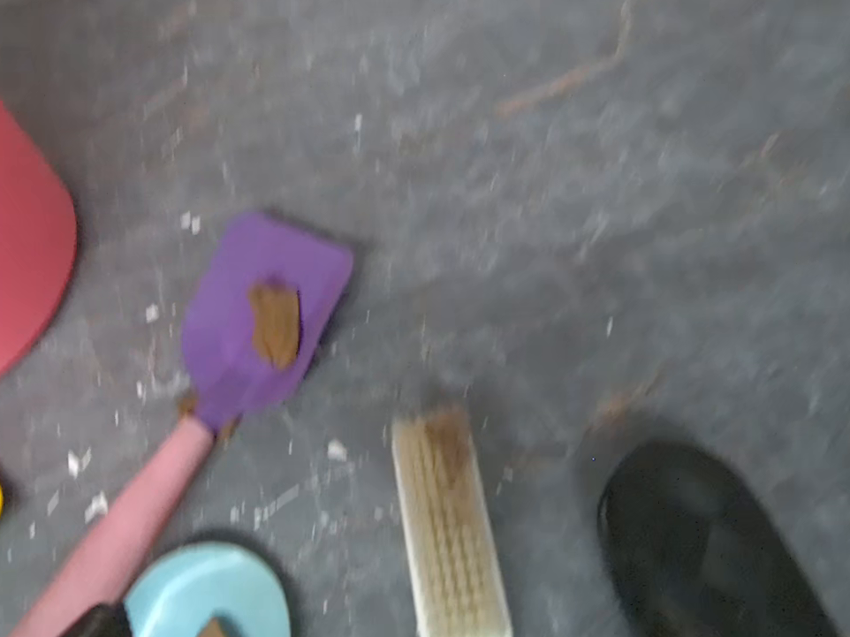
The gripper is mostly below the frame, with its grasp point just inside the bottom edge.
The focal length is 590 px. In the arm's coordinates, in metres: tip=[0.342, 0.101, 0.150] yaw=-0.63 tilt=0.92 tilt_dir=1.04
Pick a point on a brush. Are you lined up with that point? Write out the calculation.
Brush: pixel (465, 628)
Where the gripper would land if lowered straight down: (444, 612)
Gap right in the picture ≈ 0.007 m
Gap up in the picture ≈ -0.005 m
Picture right, in the arm's axes = (cos(yaw), sin(yaw)) = (cos(-0.63), sin(-0.63)) = (0.808, -0.589)
Picture up, in the arm's axes = (-sin(yaw), cos(yaw)) = (0.589, 0.808)
Move = gap right × picture right + gap up × picture up = 0.007 × (0.808, -0.589) + (-0.005) × (0.589, 0.808) = (0.003, -0.008) m
Target = tip + move = (0.342, 0.101) + (0.003, -0.008) = (0.345, 0.093) m
Length of the move = √(0.003² + (-0.008)²) = 0.009 m
Lined up (within 0.02 m)? 0.009 < 0.02, so yes
